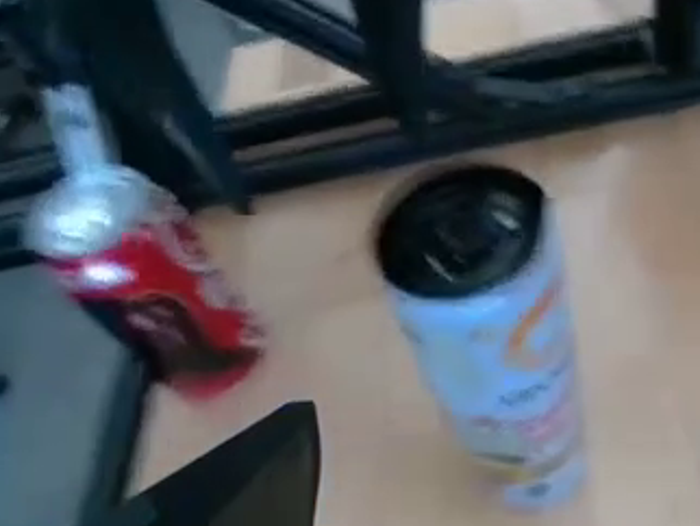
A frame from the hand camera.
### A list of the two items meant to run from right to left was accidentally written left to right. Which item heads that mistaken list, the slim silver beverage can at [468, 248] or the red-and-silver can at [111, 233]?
the red-and-silver can

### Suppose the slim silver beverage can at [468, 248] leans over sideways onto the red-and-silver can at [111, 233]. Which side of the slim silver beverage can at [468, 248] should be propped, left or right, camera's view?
left

